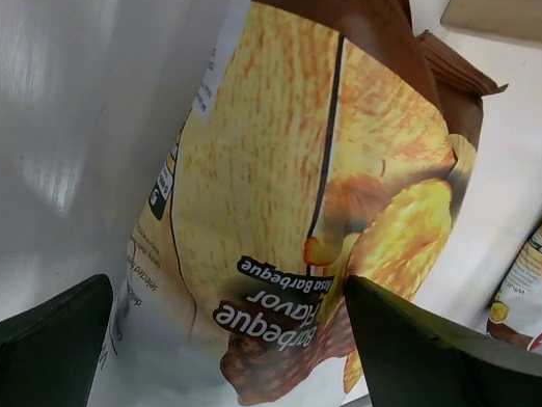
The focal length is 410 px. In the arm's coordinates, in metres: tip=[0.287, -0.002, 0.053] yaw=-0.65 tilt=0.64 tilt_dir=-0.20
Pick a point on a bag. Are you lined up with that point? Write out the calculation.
Bag: at (315, 169)
Where the gripper would land if lowered vertically: (229, 282)
Error right in the image ≈ 0.009 m
Error up in the image ≈ 0.054 m
Image right, in the arm's axes = (cos(yaw), sin(yaw)) = (cos(-0.65), sin(-0.65)) = (0.796, -0.605)
Image up, in the arm's axes = (-sin(yaw), cos(yaw)) = (0.605, 0.796)
Move = error right × image right + error up × image up = 0.009 × (0.796, -0.605) + 0.054 × (0.605, 0.796) = (0.040, 0.038) m
Target = tip + move = (0.287, -0.002) + (0.040, 0.038) = (0.327, 0.036) m
Distance to move = √(0.040² + 0.038²) = 0.055 m
Lined up (within 0.02 m)? 0.055 ≥ 0.02, so no
